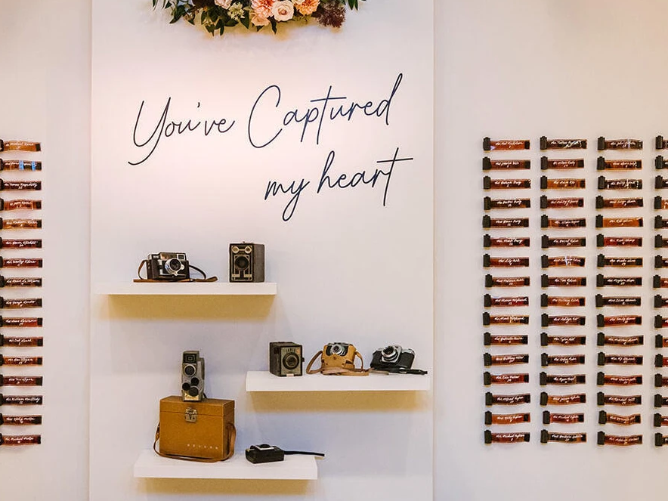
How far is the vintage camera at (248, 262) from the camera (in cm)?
301.8
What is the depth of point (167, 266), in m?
3.03
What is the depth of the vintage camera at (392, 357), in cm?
307.6
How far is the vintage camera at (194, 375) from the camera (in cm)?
304.3
